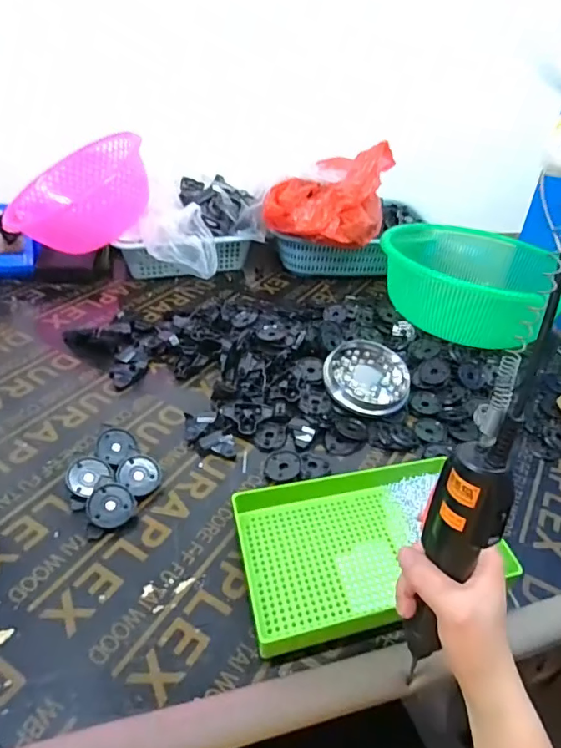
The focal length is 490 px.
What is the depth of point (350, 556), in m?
0.463
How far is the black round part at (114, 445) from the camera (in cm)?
54.8
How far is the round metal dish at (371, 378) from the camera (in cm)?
68.5
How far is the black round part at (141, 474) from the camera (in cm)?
52.1
